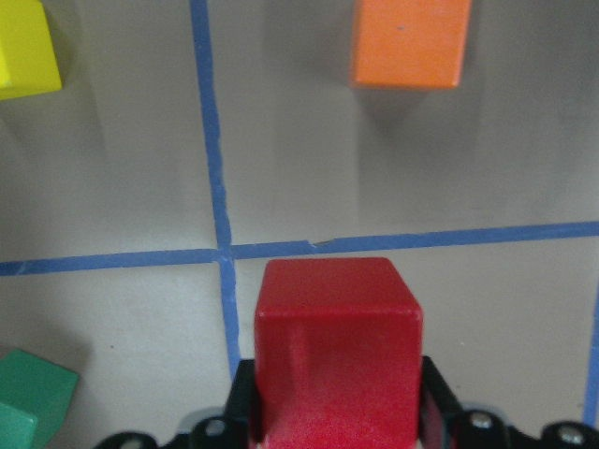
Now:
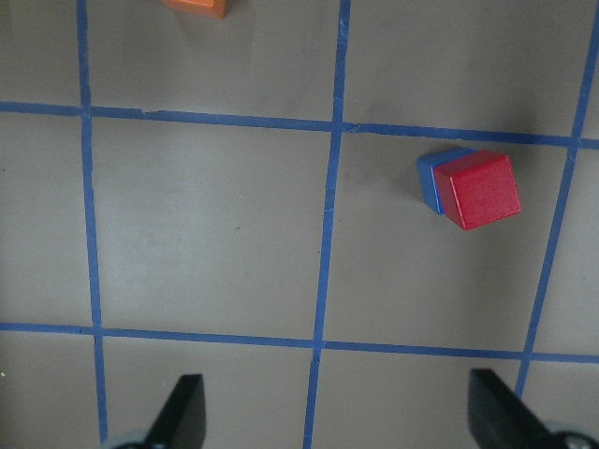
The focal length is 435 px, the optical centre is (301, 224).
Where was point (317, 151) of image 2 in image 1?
[582, 266]
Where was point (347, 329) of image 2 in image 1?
out of view
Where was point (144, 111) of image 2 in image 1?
[312, 243]
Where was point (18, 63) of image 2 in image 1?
[119, 198]
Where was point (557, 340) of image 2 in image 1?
out of view
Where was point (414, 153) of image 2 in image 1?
out of view
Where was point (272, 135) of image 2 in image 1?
[511, 252]
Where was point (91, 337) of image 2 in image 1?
out of view
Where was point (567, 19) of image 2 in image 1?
out of view
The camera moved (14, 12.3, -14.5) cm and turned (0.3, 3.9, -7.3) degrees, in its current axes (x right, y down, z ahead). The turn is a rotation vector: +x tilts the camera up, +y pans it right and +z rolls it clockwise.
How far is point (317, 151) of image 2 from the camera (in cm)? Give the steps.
Same point in image 1: (582, 266)
Lens distortion: small
Without the rotation = (582, 266) rotated by (-0.3, -3.9, 7.3) degrees = (535, 299)
Shift in x = 535 - 317 = 218 px
Pixels from centre = 535 - 301 = 234 px
Depth = (focal length * move right - pixels from centre * move ahead) / shift = (435 * 14 - 234 * (-14.5)) / 218 = (6090 - (-3393)) / 218 = 9483 / 218 = 43.5 cm
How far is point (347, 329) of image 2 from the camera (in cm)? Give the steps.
Same point in image 1: out of view, so can't triangulate
Estimated depth ~ 48.3 cm
